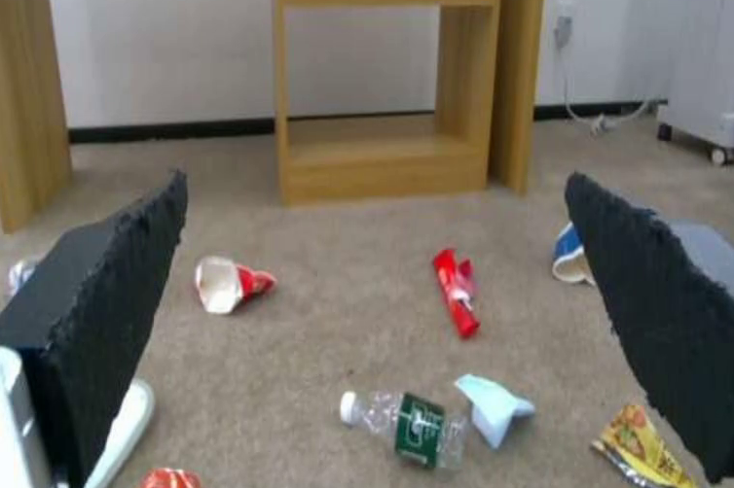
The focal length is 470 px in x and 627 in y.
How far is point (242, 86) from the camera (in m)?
1.784
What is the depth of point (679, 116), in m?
1.686
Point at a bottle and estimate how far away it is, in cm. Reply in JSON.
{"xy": [426, 436], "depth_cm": 57.6}
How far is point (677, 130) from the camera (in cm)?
177.4
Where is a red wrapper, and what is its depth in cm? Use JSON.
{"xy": [456, 276], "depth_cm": 90.2}
